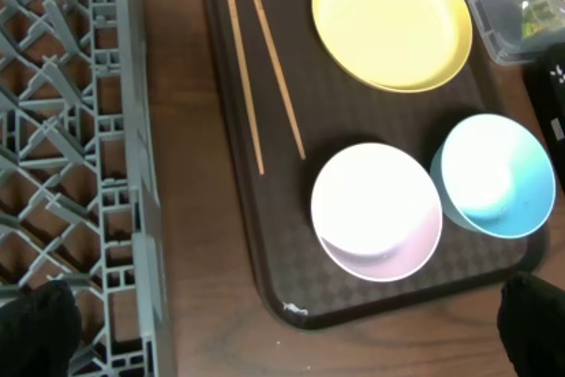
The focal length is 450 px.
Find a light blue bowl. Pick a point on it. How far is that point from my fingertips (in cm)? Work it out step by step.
Where the fingertips would meet: at (277, 301), depth ≈ 9.5 cm
Light blue bowl: at (491, 172), depth ≈ 45.8 cm
Forward = object depth - fingertip depth = 45.8 - 9.5 = 36.3 cm
Right of the fingertips ≈ 21.8 cm
Down from the fingertips ≈ -0.5 cm
Distance = √(forward² + right² + down²) = √(36.3² + 21.8² + (-0.5)²) = 42.3 cm
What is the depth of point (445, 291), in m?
0.424
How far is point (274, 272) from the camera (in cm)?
39.8
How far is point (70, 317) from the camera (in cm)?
10.1
